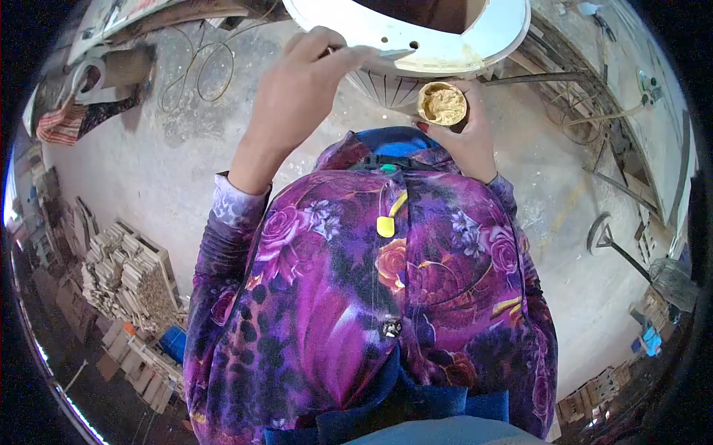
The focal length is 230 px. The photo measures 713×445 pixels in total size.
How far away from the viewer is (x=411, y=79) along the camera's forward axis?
0.761ft

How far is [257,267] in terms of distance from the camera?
0.17 meters

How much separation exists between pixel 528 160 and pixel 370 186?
4.460ft

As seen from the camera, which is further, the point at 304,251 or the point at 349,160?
the point at 349,160

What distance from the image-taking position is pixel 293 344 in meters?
0.13

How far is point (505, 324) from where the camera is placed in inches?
5.54

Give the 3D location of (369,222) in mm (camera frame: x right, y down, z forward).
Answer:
(11, -5, 166)

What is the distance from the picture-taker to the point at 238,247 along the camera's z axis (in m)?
0.24

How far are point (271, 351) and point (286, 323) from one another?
0.079ft

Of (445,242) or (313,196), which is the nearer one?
(445,242)

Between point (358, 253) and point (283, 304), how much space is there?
2.49 inches

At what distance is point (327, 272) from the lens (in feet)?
0.50

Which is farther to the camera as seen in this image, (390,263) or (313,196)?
(313,196)

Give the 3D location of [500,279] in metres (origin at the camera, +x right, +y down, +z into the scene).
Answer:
(0.112, 0.039, 0.149)

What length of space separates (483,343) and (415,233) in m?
0.10

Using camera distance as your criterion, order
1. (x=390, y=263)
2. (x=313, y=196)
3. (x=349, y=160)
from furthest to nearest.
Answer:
(x=349, y=160) > (x=313, y=196) > (x=390, y=263)

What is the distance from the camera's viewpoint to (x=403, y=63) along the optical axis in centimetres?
18.9

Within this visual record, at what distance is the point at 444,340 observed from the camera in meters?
0.13

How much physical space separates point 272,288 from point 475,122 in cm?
26.1

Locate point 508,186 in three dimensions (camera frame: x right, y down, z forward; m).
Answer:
(0.196, -0.054, 0.243)

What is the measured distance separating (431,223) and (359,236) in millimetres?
54

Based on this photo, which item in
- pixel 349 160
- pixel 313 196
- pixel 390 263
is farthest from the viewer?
pixel 349 160

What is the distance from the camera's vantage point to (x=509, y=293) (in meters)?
0.15
